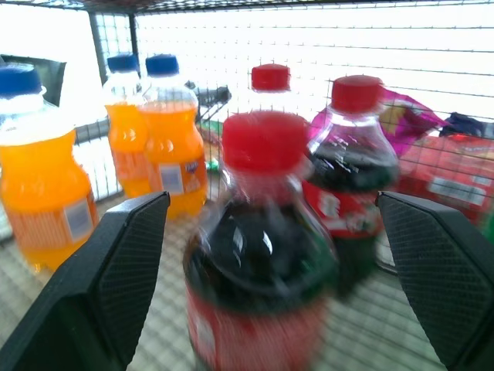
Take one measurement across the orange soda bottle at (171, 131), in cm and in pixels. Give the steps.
True size ≈ 15.2 cm
Endpoints: (161, 55), (183, 212)
Apparent size = √((183 − 161)² + (212 − 55)²) = 159 px
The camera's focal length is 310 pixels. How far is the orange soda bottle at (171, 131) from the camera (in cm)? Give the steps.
Distance = focal length × true size ÷ apparent size = 310 × 15.2 ÷ 159 = 29.6 cm
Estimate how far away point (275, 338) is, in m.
0.106
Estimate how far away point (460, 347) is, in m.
0.064
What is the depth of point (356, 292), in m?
0.243
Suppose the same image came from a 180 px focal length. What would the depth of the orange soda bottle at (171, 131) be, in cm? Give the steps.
Distance = focal length × true size ÷ apparent size = 180 × 15.2 ÷ 159 = 17.2 cm
